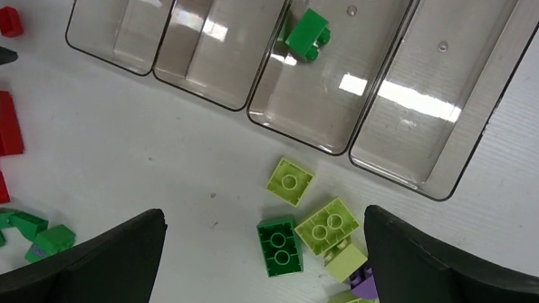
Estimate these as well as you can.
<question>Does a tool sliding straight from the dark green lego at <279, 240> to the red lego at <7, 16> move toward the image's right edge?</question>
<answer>No.</answer>
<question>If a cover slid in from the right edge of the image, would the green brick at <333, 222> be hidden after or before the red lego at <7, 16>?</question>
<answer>Before.</answer>
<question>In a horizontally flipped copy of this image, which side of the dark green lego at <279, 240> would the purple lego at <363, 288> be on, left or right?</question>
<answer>Left.</answer>
